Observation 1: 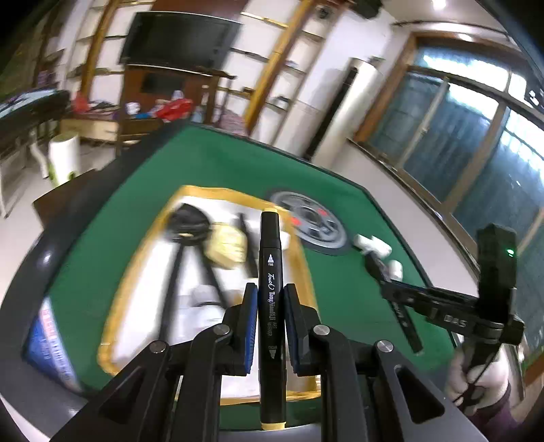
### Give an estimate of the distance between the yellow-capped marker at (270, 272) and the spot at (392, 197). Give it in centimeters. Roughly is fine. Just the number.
169

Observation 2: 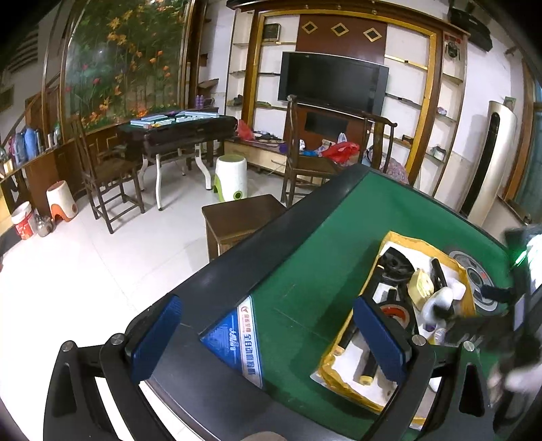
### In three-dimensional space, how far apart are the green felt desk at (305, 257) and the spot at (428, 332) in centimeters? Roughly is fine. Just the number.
21

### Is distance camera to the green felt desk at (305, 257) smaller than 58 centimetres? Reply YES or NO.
YES.

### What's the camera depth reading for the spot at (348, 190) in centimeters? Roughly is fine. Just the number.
50

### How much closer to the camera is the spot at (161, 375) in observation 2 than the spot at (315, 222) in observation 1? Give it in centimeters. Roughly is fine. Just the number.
34

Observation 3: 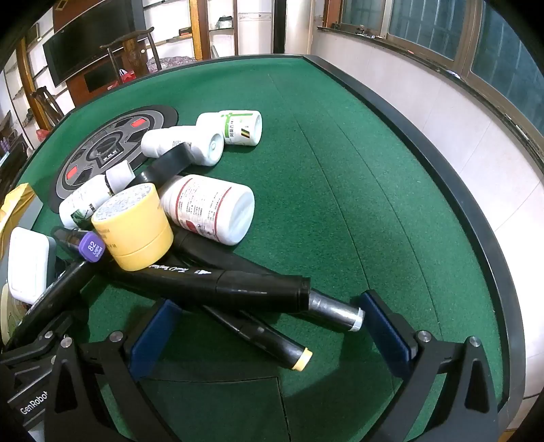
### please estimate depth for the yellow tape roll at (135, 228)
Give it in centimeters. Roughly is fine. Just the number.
8

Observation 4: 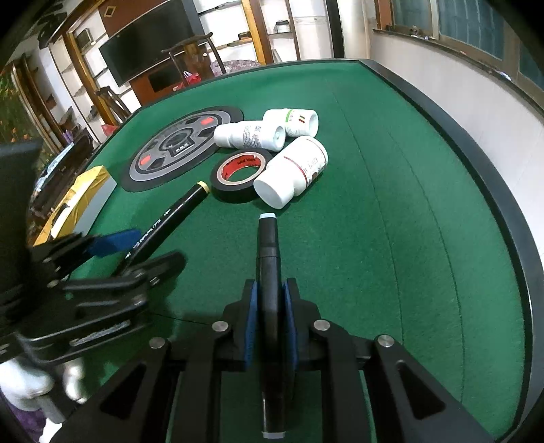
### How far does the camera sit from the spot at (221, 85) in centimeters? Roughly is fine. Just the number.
47

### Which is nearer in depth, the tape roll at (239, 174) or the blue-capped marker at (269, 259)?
blue-capped marker

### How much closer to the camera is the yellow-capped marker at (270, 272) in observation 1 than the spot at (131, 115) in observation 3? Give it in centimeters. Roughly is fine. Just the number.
14

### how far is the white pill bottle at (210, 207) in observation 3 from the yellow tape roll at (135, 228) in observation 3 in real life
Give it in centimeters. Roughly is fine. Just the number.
4

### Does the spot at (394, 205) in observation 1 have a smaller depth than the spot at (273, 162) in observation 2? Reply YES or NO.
YES.

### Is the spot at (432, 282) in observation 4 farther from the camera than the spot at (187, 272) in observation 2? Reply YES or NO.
NO.

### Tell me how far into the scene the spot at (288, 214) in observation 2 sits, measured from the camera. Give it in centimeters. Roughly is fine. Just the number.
36

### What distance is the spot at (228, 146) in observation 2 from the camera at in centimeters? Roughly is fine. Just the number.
250

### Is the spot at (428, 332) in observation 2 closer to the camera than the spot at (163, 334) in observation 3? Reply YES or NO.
NO.

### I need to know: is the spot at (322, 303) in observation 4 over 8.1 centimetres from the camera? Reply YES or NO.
YES.

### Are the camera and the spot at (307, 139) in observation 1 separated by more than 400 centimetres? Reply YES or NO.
NO.

